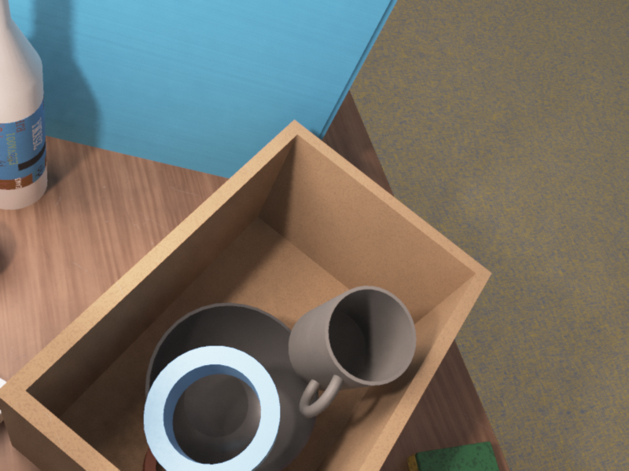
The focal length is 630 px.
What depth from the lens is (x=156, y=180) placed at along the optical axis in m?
0.768

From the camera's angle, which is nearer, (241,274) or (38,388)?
(38,388)

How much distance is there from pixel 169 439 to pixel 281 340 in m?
0.177

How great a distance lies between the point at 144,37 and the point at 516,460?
1.357 meters

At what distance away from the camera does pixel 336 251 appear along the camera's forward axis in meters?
0.742

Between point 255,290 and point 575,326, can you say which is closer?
point 255,290

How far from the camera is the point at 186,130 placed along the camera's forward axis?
0.730 meters

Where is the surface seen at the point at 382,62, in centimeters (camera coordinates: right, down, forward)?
(23.0, -58.7, 211.8)

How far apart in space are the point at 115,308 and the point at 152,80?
27.6 cm

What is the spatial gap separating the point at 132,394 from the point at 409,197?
1.335 meters

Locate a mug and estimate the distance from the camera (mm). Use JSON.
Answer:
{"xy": [356, 342], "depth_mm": 630}

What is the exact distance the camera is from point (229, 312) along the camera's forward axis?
61.6cm

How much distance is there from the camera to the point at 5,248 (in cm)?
66.6

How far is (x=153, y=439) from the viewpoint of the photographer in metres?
0.478

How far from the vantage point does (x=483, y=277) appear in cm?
63.7

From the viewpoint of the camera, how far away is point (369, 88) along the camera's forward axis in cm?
203.3

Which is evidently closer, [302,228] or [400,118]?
[302,228]

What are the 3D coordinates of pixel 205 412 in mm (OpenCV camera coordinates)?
(-107, 174, 613)
